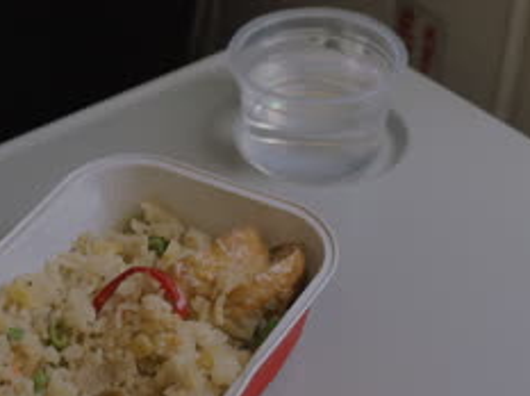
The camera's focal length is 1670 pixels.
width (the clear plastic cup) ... 7.2 centimeters.
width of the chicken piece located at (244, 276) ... 4.0 centimeters.
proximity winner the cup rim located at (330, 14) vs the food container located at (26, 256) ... The food container.
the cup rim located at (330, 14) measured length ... 7.3 centimeters.
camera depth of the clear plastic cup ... 68.7 centimeters.
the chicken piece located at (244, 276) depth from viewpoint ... 59.5 centimeters.
